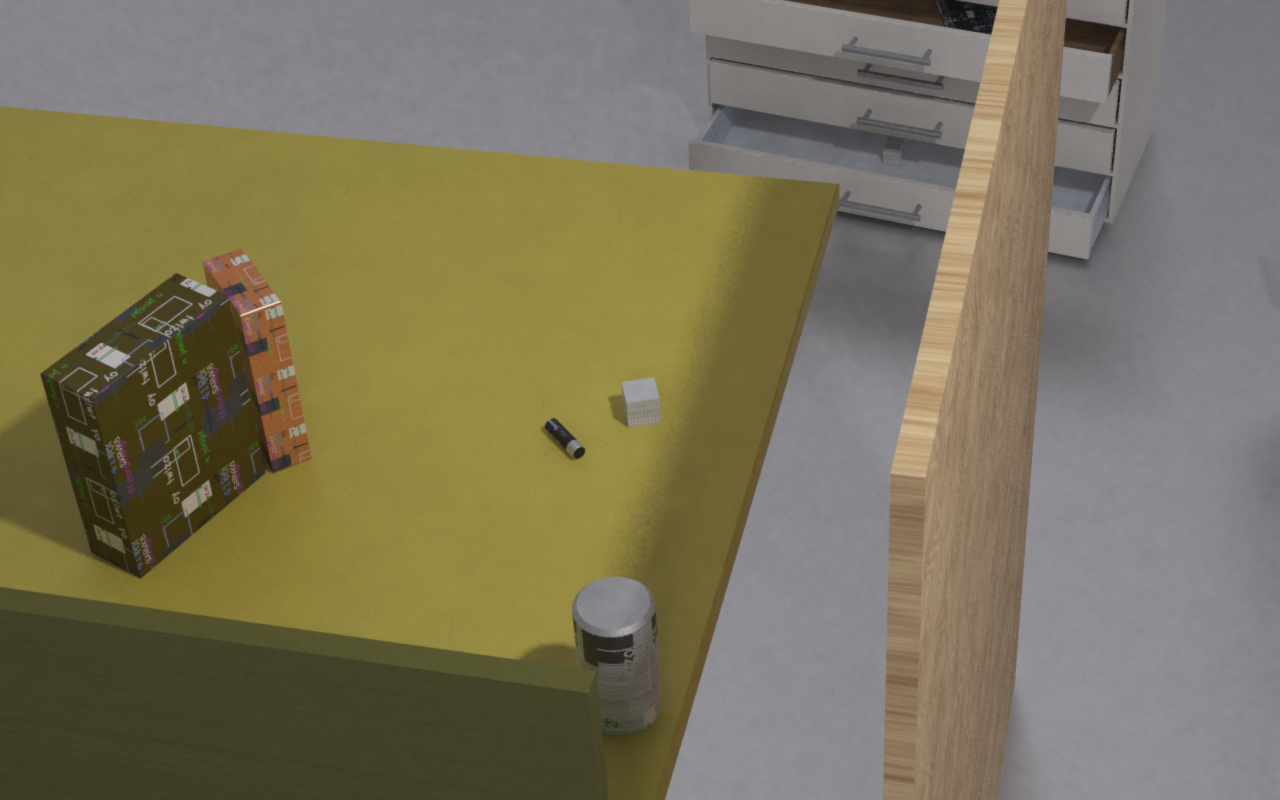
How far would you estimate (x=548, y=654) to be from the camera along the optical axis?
1.95 meters

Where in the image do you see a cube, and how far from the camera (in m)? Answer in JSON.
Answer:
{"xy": [641, 402], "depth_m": 2.144}

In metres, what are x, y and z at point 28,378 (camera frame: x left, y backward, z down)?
(0.599, -2.265, -0.021)

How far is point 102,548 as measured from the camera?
2.05 m

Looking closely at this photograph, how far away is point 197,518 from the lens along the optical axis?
2078 millimetres

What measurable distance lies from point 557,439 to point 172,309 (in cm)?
37.7

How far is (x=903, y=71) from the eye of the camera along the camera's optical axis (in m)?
3.56

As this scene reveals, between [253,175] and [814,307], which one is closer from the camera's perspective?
[253,175]

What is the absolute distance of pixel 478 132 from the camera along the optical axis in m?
3.89

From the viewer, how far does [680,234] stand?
7.840 feet

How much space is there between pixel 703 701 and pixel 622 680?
3.529 ft

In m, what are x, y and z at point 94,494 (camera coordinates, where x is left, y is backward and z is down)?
(0.472, -2.001, 0.082)

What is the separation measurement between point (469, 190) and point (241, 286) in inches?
18.52

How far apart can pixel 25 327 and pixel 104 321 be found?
8.0 cm

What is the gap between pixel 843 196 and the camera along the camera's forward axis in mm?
3608

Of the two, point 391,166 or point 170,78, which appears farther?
point 170,78

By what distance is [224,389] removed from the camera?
2.05 m

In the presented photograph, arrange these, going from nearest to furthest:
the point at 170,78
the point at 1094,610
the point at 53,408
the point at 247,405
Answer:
1. the point at 53,408
2. the point at 247,405
3. the point at 1094,610
4. the point at 170,78
